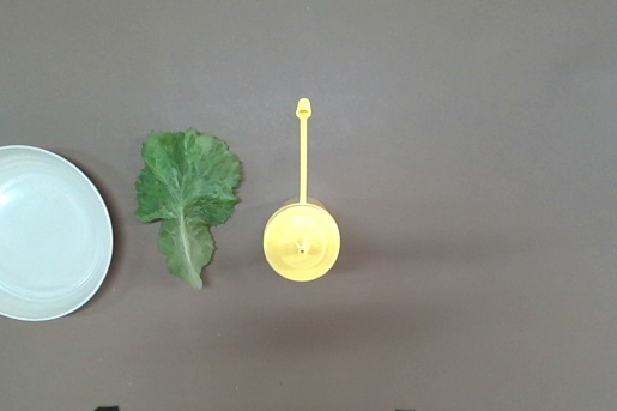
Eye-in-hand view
Would tapping the green lettuce leaf at (189, 177) from the right move it closer to the middle of the image?
(A) no
(B) yes

(A)

If the two vertical halves of the frame changed places, would the green lettuce leaf at (189, 177) be found to the left of the centre line?
(A) yes
(B) no

(B)

